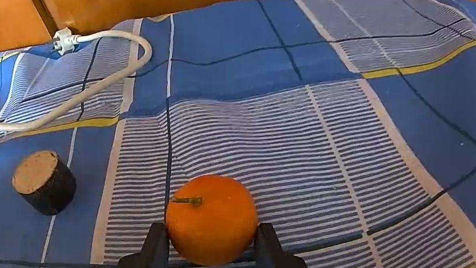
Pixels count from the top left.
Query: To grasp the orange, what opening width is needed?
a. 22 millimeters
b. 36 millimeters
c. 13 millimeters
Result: b.
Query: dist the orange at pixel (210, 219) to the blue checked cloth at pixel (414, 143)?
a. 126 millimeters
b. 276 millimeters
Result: a.
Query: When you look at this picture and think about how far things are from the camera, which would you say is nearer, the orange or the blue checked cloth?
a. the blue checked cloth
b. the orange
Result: b.
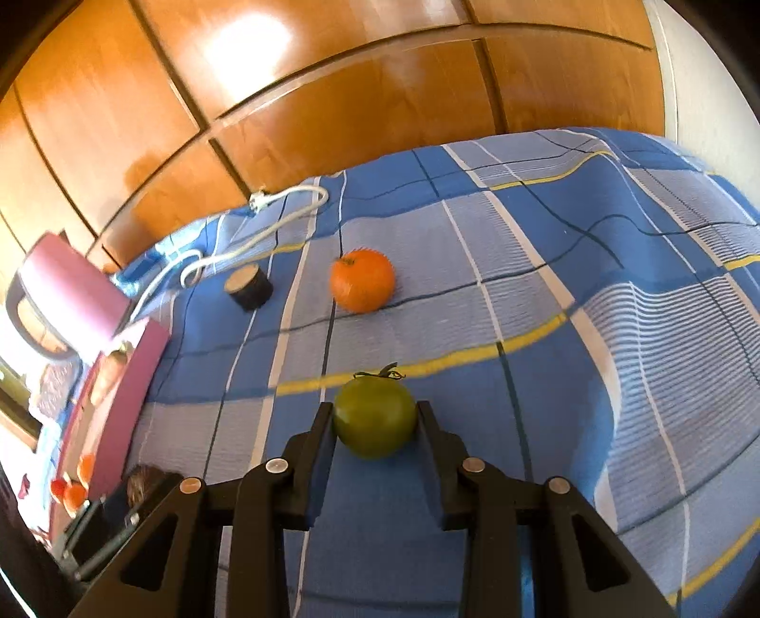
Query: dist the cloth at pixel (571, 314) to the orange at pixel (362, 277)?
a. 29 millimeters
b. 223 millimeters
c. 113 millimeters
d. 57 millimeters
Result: c.
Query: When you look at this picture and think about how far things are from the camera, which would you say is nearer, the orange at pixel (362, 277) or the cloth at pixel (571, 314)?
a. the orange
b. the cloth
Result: b.
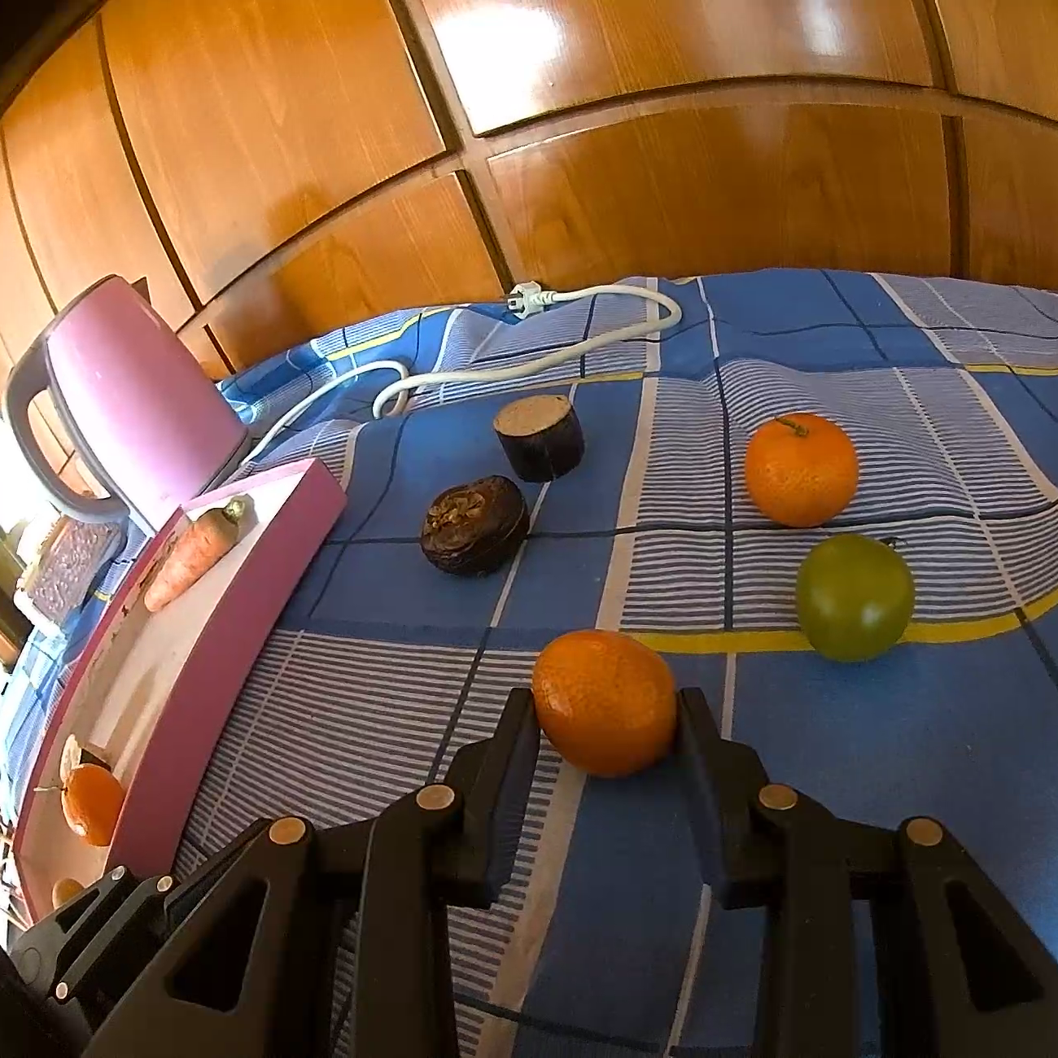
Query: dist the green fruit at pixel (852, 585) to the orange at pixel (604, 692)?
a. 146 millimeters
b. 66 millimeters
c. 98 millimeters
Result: b.
